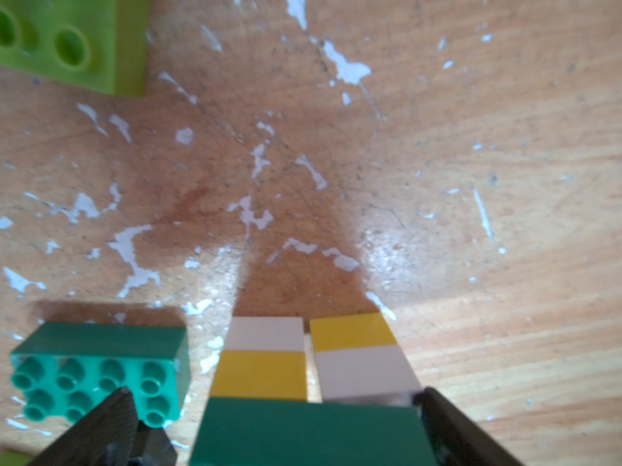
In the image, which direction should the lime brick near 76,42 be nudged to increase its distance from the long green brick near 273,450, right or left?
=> Left.
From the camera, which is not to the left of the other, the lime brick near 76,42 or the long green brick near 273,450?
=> The long green brick.
